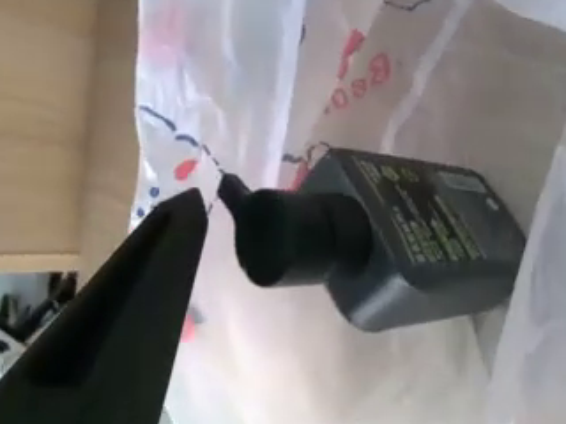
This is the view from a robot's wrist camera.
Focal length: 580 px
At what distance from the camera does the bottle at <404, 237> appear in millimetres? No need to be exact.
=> Roughly 193 mm
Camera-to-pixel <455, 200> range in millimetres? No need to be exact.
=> Roughly 219 mm
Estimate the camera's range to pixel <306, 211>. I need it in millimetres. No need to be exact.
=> Roughly 186 mm
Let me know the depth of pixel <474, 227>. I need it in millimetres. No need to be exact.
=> Roughly 215 mm
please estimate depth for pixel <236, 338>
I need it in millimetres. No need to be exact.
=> Roughly 292 mm
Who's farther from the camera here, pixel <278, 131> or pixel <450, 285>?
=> Pixel <278, 131>
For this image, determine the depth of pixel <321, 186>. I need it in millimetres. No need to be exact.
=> Roughly 206 mm
